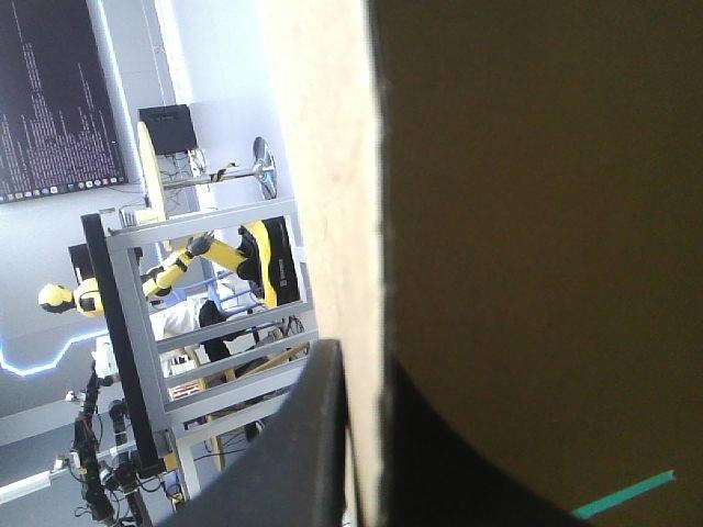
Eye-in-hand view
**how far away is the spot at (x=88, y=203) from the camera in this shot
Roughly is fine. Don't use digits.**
twelve feet

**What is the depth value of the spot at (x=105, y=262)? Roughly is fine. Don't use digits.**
four feet

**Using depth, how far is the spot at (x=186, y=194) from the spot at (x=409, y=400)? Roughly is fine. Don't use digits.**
twelve feet

